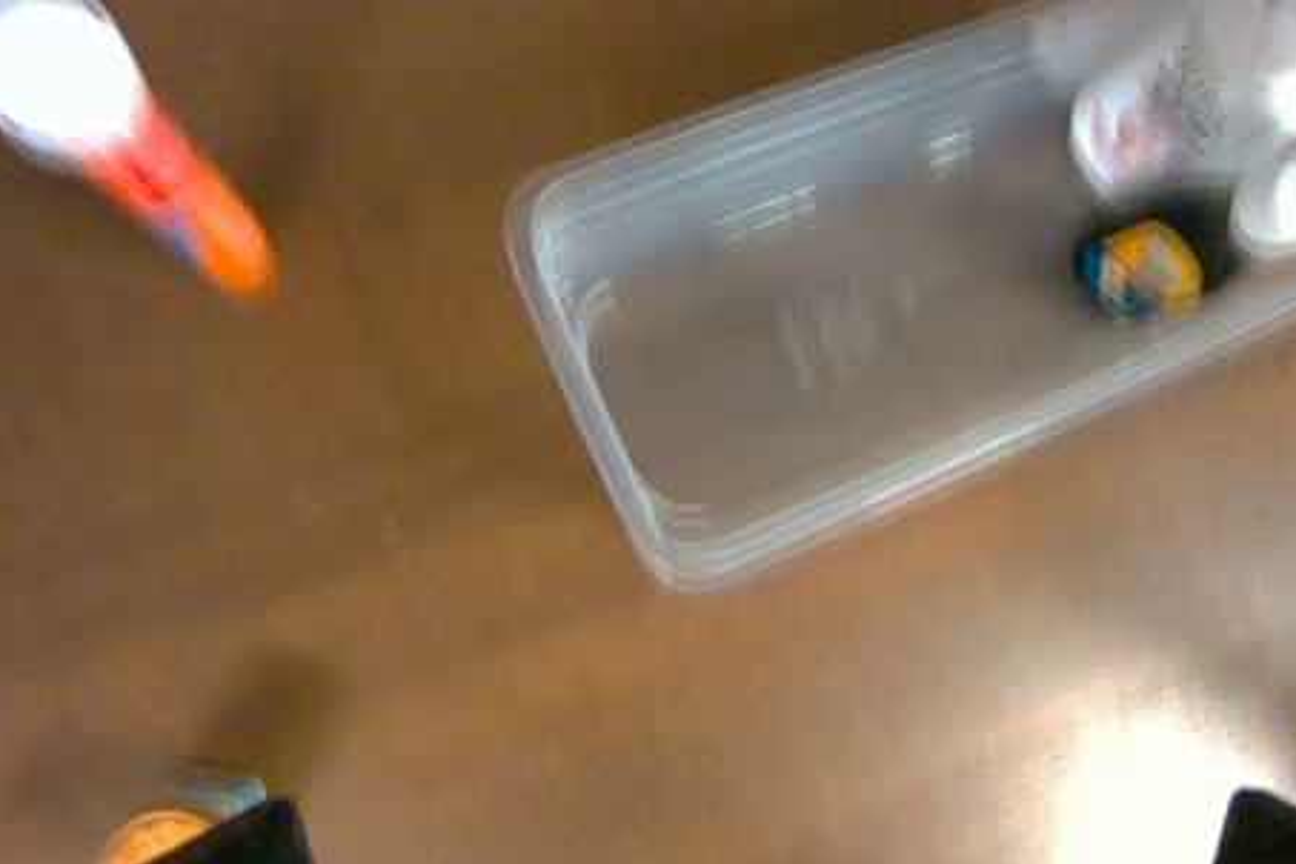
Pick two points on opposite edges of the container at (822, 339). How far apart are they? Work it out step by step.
True span ≈ 18.5 cm
Edge pixels: (881, 54), (1050, 434)
Span in the image = √((1050 - 881)² + (434 - 54)²) = 416 px
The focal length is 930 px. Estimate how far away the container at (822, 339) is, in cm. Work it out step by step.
Distance from the camera = focal length × true span / span in the image = 930 × 18.5 / 416 = 41.4 cm
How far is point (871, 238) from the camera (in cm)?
40.5
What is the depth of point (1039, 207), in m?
0.427
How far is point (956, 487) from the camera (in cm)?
41.3
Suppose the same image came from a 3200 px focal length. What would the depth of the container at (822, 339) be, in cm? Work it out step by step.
Distance from the camera = focal length × true span / span in the image = 3200 × 18.5 / 416 = 142.3 cm
